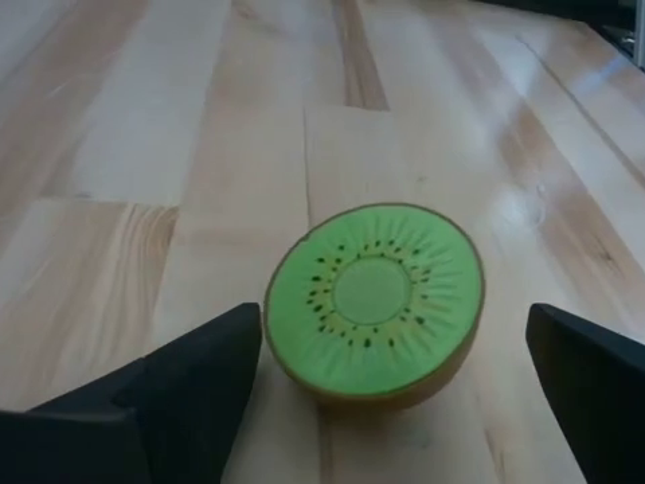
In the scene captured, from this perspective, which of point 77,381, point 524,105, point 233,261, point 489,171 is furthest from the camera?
point 524,105

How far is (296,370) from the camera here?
0.298 ft

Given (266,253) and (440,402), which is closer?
(440,402)

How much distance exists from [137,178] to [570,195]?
0.182m

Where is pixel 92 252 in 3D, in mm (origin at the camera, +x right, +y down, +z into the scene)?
(-68, 3, 136)

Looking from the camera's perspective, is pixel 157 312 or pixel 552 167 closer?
pixel 157 312

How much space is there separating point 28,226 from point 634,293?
20.8 centimetres

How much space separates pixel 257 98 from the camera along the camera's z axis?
0.209 metres

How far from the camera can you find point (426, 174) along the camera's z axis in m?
0.187

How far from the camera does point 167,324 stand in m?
0.122

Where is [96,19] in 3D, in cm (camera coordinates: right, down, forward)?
(-11.8, -11.7, 23.9)

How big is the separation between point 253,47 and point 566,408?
23.1 centimetres

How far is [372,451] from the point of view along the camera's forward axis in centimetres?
10.5

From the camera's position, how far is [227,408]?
86 mm

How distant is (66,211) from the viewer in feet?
0.477

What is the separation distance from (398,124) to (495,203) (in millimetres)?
64

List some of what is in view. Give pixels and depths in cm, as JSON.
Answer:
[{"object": "counter", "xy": [132, 148], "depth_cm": 17.1}]

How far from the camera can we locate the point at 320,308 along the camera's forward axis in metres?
0.099
